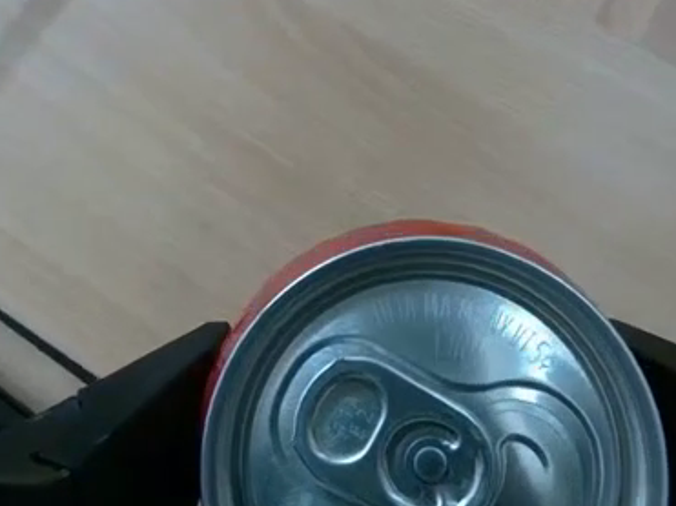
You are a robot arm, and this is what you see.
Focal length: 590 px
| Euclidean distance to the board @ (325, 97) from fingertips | 124 mm |
